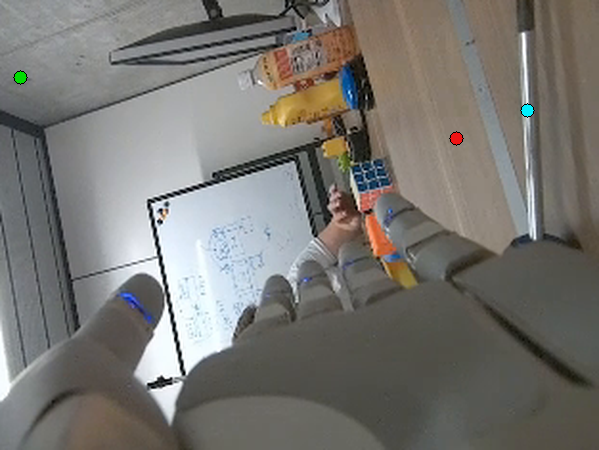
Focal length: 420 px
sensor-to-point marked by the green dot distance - 1.739 metres
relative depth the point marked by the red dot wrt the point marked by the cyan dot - 0.120 metres
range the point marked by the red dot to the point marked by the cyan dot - 0.121 metres
